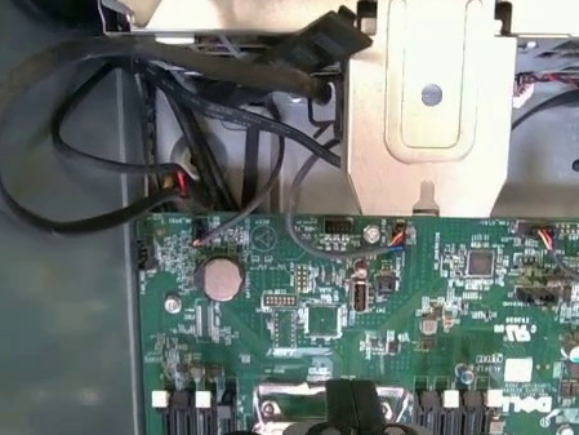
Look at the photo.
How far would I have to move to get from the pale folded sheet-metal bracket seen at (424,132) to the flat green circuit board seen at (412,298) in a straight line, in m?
0.110 m
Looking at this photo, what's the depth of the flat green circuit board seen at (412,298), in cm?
23.7 cm
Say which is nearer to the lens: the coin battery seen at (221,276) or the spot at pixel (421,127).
the spot at pixel (421,127)
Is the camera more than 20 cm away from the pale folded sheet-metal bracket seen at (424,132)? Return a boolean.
false
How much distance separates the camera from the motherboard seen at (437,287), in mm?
236 mm
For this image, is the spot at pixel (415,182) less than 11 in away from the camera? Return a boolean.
true
